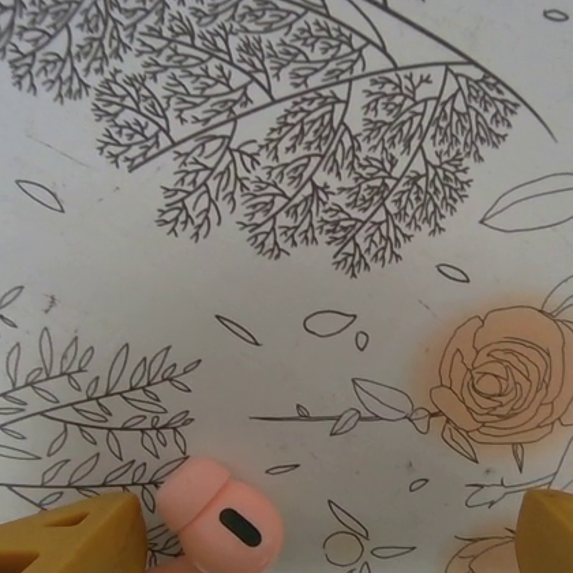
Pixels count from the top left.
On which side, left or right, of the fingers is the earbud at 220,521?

Left

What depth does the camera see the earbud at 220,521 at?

8.6 cm

